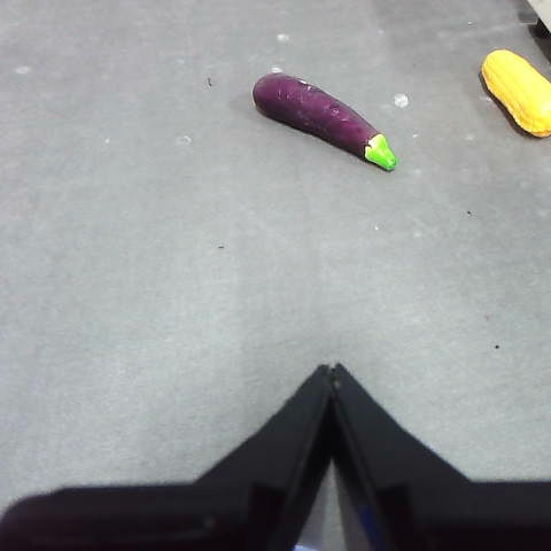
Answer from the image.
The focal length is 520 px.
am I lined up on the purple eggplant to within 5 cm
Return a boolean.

False

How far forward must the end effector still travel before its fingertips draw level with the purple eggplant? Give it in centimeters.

Around 43.0 cm.

